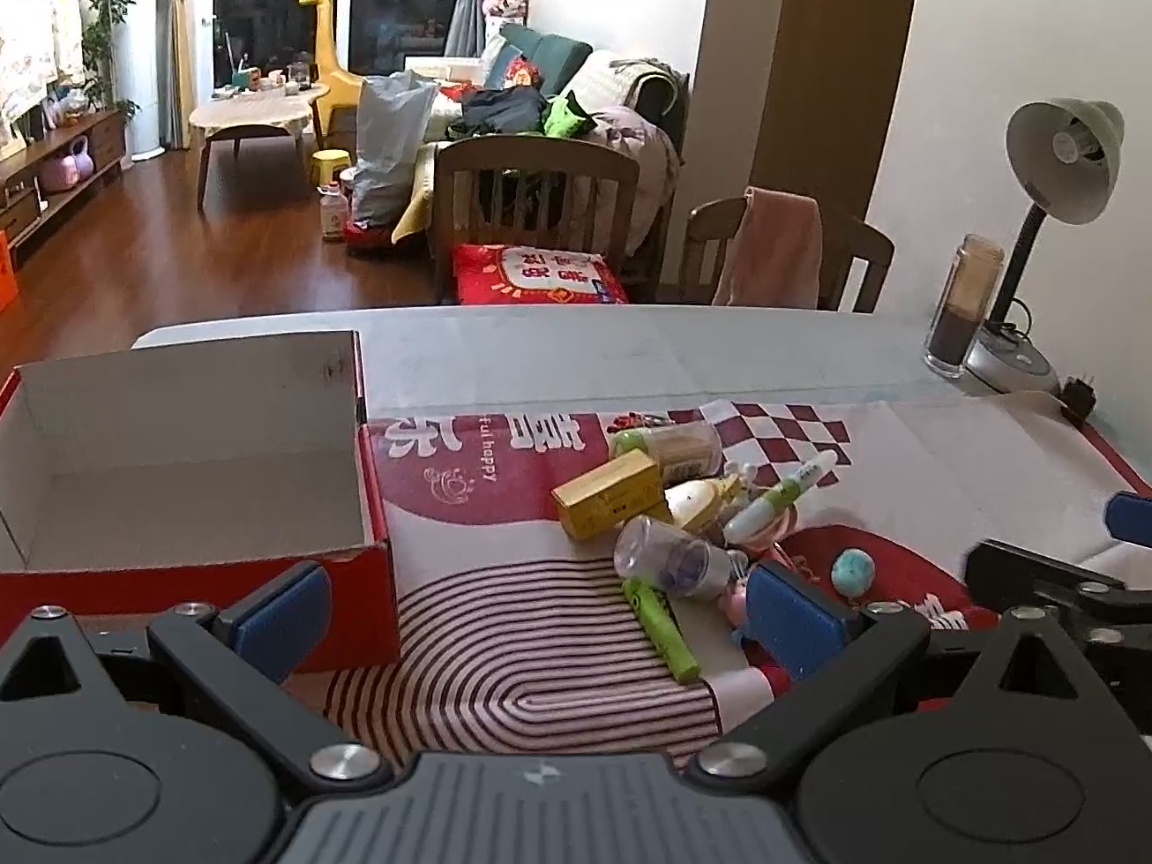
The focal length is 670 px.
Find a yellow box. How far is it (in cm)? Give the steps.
Location: (608, 497)
Edges: (555, 508), (663, 483)
Size in pixels = √((663 − 555)² + (508 − 483)²) = 111 px
Physical size ≈ 7.7 cm
Distance from the camera = focal length × physical size ÷ size in pixels = 670 × 7.7 ÷ 111 = 46.5 cm
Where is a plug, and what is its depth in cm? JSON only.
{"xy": [1075, 400], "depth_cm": 65.6}
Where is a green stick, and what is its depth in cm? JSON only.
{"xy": [661, 629], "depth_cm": 38.0}
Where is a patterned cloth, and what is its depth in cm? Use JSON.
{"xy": [547, 669], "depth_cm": 36.7}
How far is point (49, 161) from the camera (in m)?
2.587
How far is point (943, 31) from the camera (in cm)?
94.5
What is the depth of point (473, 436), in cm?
54.3
